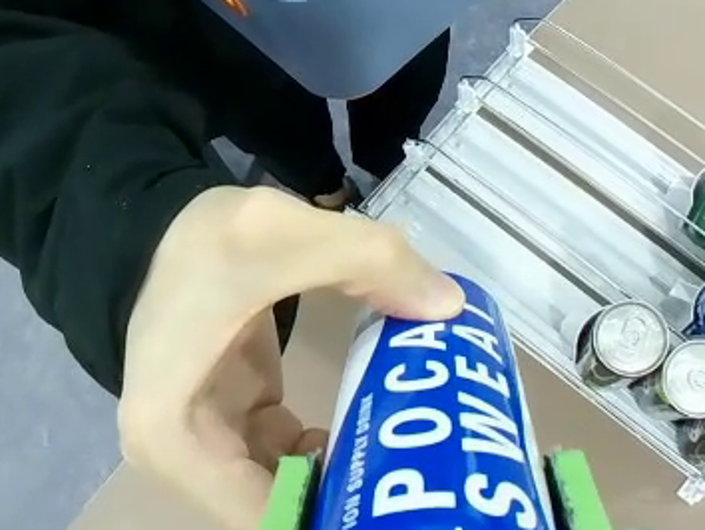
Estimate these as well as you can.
Query: What's the straight distance from the spot at pixel (8, 321) over to the spot at pixel (486, 110)? Measure in mm.
Result: 1513 mm
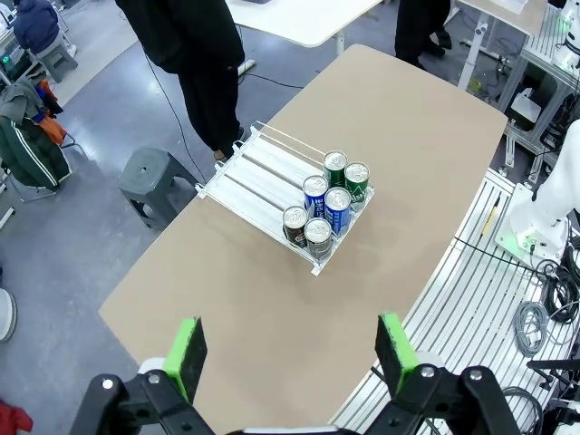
Query: What's the straight distance from the spot at pixel (468, 234) over to the spot at pixel (195, 152)? Measure in mm.
Result: 1751 mm
